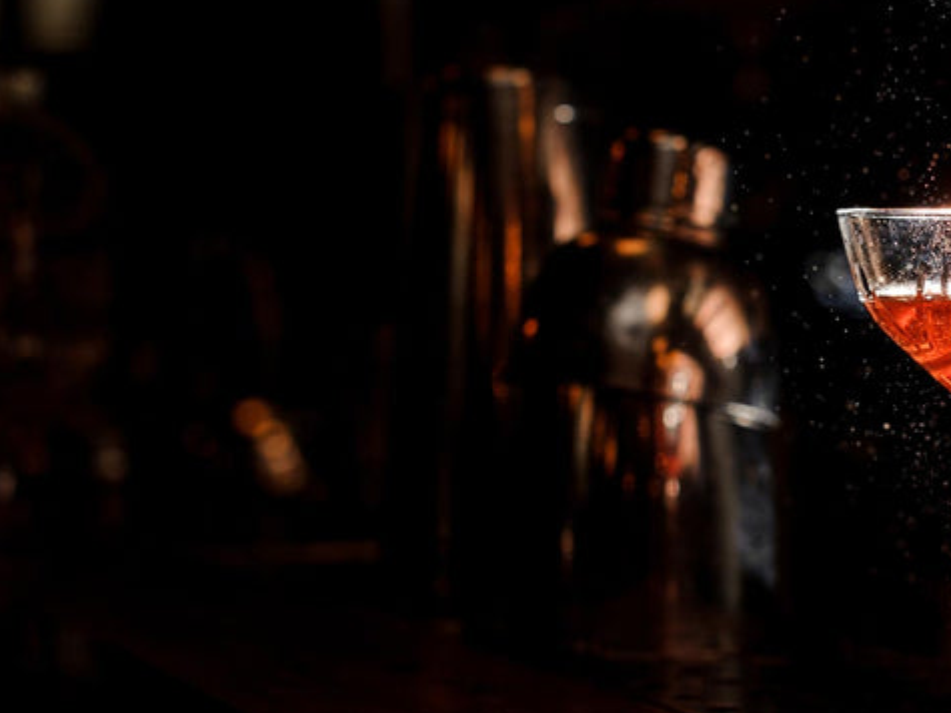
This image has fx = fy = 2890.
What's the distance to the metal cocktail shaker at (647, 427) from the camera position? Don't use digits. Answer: eight hundred ninety-four millimetres
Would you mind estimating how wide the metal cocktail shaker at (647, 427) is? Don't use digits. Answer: eighty-three millimetres
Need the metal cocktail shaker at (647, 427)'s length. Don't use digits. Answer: one hundred sixty-four millimetres
